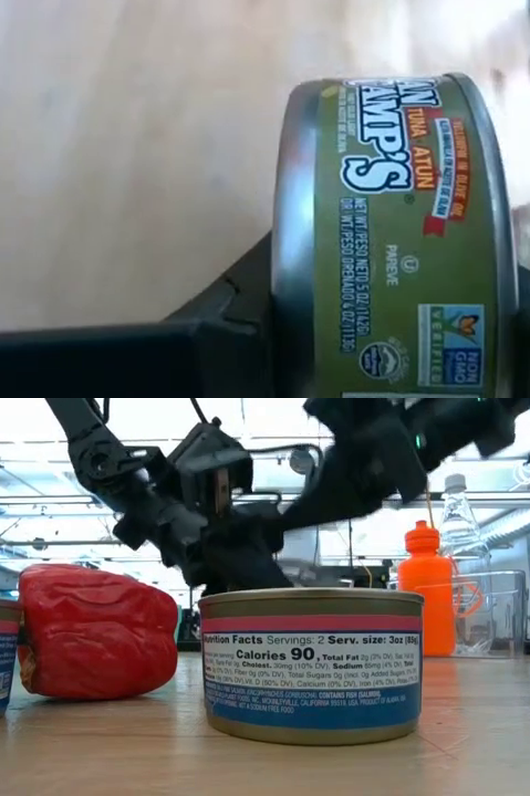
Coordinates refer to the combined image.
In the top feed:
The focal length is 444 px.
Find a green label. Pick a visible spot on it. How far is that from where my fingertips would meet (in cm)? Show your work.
Where the fingertips would meet: pixel (367, 238), depth ≈ 11.0 cm
Green label: pixel (389, 212), depth ≈ 6.0 cm
Ahead = object depth - fingertip depth = 6.0 - 11.0 = -5.0 cm
Right of the fingertips ≈ -0.1 cm
Down from the fingertips ≈ -1.2 cm
Distance = sqrt(ahead^2 + right^2 + down^2) = sqrt((-5.0)^2 + (-0.1)^2 + (-1.2)^2) = 5.1 cm
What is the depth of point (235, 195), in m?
0.14
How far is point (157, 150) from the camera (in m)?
0.13
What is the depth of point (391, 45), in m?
0.23
